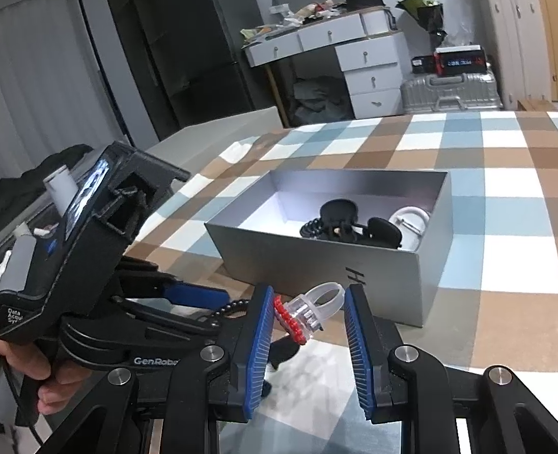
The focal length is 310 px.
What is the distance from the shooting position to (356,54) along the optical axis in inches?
59.13

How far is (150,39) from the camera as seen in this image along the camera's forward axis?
2.17 metres

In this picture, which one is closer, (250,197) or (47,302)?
(47,302)

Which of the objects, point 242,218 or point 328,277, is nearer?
point 328,277

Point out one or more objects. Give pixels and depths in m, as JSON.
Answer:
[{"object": "silver box", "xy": [327, 270], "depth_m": 0.198}, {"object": "red stone", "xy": [312, 311], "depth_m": 0.128}]

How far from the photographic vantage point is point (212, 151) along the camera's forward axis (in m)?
0.61

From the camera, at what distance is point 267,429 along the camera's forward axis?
0.526ft

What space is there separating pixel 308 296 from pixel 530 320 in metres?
0.15

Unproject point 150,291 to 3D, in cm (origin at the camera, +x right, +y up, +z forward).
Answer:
(-9.6, -4.8, 21.8)

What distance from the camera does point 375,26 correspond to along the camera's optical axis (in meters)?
1.38

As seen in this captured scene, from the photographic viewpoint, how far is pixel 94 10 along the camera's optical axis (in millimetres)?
2232

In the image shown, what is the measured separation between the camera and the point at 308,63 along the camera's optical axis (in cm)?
207.3

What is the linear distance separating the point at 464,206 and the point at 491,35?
60.69 inches

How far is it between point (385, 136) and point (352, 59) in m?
1.33

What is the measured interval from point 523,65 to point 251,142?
139.9 cm

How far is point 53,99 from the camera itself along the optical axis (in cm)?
248.4

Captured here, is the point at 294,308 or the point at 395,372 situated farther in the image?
the point at 294,308

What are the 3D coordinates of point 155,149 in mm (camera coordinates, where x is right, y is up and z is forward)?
(-376, 227, 872)
